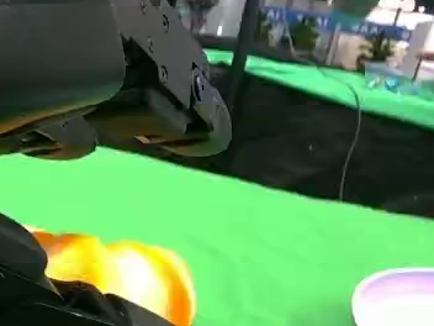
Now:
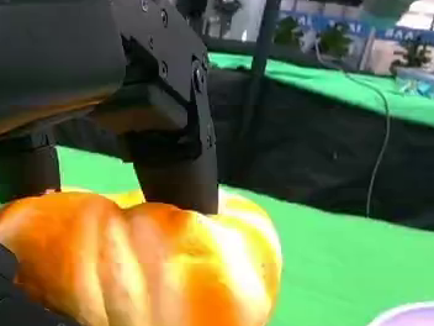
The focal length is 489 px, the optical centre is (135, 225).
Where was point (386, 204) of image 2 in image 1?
[356, 192]
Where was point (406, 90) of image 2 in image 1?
[374, 85]
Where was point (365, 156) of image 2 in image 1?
[338, 147]
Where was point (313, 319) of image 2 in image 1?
[307, 286]
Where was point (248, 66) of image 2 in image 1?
[229, 61]
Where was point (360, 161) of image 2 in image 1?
[334, 151]
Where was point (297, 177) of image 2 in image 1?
[275, 167]
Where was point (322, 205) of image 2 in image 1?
[298, 194]
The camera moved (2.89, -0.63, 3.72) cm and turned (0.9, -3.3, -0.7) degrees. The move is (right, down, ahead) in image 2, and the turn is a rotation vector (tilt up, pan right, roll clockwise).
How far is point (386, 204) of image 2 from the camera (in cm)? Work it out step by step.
Match in image 1: (356, 192)
Lens distortion: small
Corrected for the turn = (356, 192) rotated by (-0.9, 3.3, 0.7) degrees = (391, 202)
Parallax in x = 391 - 386 = 5 px, too small to triangulate
Depth ≈ 84.5 cm
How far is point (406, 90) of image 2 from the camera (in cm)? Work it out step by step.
Match in image 1: (374, 85)
Lens distortion: small
Corrected for the turn = (374, 85) rotated by (-0.9, 3.3, 0.7) degrees = (411, 92)
Parallax in x = 411 - 406 = 5 px, too small to triangulate
Depth ≈ 89.3 cm
